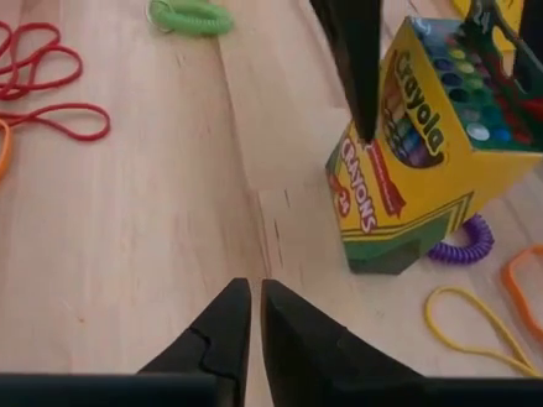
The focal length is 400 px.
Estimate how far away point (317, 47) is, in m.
0.304
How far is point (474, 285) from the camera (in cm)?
21.2
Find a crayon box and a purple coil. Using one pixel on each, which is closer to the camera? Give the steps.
Crayon box: at (471, 113), depth ≈ 13.3 cm
Purple coil: at (450, 254), depth ≈ 21.5 cm
Comparison: 13.3 < 21.5
Closer: crayon box
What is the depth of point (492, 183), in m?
0.135
